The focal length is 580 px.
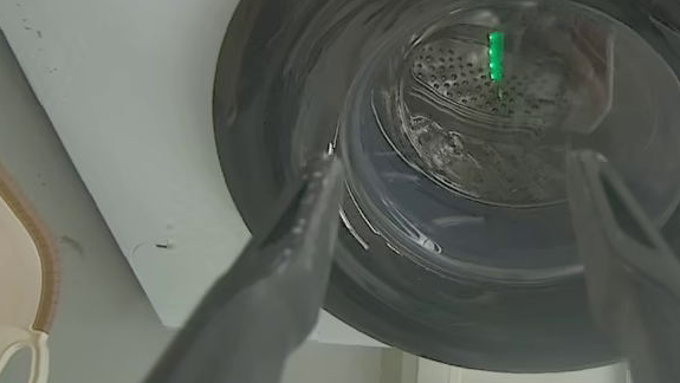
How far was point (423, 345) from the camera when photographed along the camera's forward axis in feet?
2.010

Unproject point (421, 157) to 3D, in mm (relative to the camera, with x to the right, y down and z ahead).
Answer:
(80, -34, 573)

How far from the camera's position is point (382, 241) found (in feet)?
1.919

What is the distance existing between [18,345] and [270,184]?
214 millimetres

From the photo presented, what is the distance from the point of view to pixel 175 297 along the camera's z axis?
0.800 meters

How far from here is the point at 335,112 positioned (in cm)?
51.0

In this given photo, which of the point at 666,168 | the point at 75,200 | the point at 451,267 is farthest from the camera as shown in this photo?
the point at 75,200

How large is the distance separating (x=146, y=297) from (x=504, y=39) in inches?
24.08

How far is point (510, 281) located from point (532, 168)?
12.1 centimetres

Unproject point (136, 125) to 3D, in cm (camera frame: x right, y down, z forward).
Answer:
(-19.6, -6.7, 62.1)

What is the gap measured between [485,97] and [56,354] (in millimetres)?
540

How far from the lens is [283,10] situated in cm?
43.9

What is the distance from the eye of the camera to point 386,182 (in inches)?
22.64

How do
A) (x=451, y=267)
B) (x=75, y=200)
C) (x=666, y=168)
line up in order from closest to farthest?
(x=666, y=168) → (x=451, y=267) → (x=75, y=200)

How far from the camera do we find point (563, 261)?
555 millimetres

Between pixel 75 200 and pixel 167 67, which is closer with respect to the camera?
pixel 167 67

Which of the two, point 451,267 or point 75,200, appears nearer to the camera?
point 451,267

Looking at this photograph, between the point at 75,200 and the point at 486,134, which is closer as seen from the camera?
the point at 486,134

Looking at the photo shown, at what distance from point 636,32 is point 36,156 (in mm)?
610

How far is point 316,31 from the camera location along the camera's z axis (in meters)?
0.447

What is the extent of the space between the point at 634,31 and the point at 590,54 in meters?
0.050

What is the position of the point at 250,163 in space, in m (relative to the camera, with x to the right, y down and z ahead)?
(-0.076, -0.026, 0.535)

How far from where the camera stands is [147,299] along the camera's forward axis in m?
0.854
